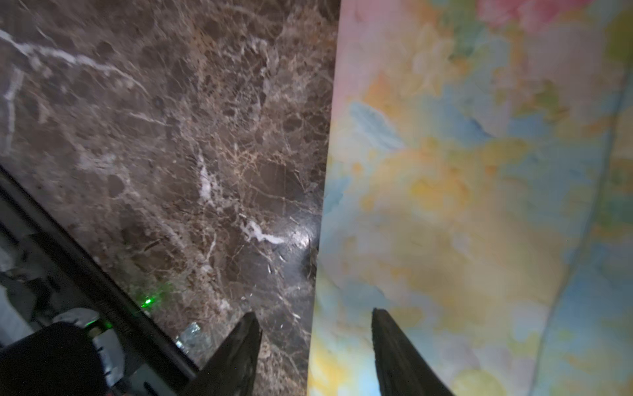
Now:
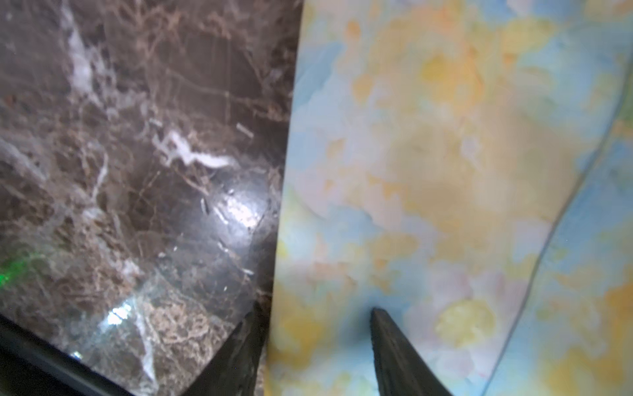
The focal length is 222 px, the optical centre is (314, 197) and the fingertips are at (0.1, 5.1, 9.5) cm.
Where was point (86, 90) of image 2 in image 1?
[207, 197]
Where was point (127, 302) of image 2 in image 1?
[221, 327]
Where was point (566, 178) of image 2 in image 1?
[556, 268]
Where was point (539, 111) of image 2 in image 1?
[525, 211]
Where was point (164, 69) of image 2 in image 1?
[248, 185]
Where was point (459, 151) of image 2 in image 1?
[450, 245]
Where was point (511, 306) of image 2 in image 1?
[521, 382]
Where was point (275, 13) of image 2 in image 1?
[313, 148]
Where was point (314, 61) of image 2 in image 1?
[333, 188]
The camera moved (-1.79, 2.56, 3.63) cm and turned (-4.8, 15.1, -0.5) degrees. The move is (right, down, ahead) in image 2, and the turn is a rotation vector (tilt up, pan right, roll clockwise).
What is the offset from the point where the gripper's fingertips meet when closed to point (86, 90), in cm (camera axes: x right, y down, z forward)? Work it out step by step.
Same point in image 1: (207, 197)
Lens distortion: small
Corrected for the turn = (207, 197) rotated by (4.8, -15.1, 0.5) degrees = (122, 175)
Disparity in y = 175 - 90 = 85 px
Pixels from centre = 175 - 197 = -22 px
Depth = (focal length · move down - pixels from centre · move ahead) / disparity = (222 · 2.56 - (-22) · 3.63) / 85 = (568.32 - (-79.86)) / 85 = 648.18 / 85 = 7.6 cm
Right of the camera ≈ -7.9 cm
Down from the camera ≈ -3.4 cm
From the fingertips = (right, down, depth) - fingertips = (-7.9, -3.4, 7.6) - (0.1, 5.1, 9.5) = (-8.0, -8.5, -1.9) cm
Would closing now pinch that exact spot? no
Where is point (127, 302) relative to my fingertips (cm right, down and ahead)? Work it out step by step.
Same point in image 1: (221, 327)
Lens distortion: small
Corrected for the turn = (221, 327) rotated by (4.8, -15.1, 0.5) degrees = (147, 320)
Disparity in x = 147 - 127 = 20 px
Pixels from centre = 147 - 314 = -167 px
Depth = (focal length · move right - pixels from centre · move ahead) / disparity = (222 · (-1.79) - (-167) · 3.63) / 20 = (-397.38 - (-606.21)) / 20 = 208.83 / 20 = 10.4 cm
Right of the camera ≈ -8.8 cm
Down from the camera ≈ 4.6 cm
From the fingertips = (right, down, depth) - fingertips = (-8.8, 4.6, 10.4) - (0.1, 5.1, 9.5) = (-8.9, -0.5, 0.9) cm
Would closing now pinch that exact spot? no
